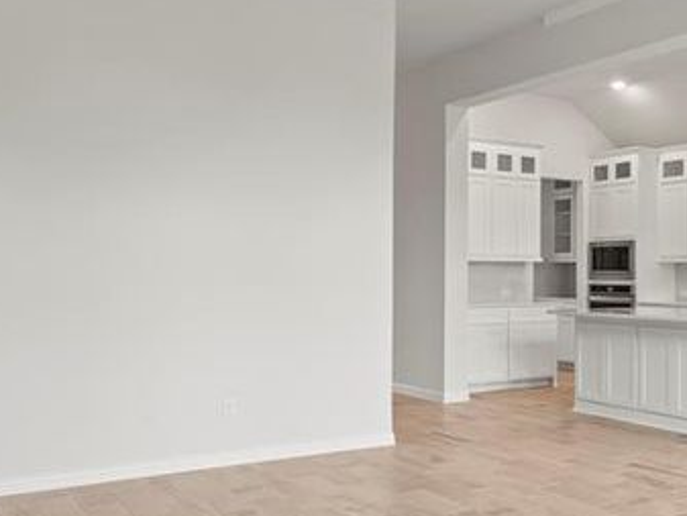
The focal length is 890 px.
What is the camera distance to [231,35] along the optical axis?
565 cm

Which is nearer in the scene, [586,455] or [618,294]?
[586,455]

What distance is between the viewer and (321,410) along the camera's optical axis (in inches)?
229

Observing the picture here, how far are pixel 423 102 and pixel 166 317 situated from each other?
3953 millimetres

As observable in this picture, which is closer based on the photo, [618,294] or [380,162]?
[380,162]

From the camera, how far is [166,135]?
5.44 m

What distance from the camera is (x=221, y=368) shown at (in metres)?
5.53

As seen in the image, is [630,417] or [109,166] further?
[630,417]

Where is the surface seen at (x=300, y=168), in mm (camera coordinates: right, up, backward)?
(-232, 559, -5824)

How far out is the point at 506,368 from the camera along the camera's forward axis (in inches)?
349

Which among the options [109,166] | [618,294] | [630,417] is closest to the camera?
[109,166]

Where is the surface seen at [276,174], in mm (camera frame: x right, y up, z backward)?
(-377, 510, -5743)

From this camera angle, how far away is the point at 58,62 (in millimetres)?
5222

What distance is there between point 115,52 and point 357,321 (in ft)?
7.03

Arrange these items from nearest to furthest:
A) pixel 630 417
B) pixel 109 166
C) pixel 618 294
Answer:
pixel 109 166 → pixel 630 417 → pixel 618 294

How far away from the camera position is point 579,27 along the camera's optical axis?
6.27 m

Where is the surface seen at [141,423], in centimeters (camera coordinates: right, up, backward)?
(-109, -94, -530)

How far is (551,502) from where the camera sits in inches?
171

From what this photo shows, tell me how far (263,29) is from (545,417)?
11.9 ft

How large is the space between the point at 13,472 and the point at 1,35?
2.27 m

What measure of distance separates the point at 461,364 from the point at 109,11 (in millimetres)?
4306

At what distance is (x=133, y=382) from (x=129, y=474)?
51 cm

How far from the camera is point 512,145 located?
9.29 metres
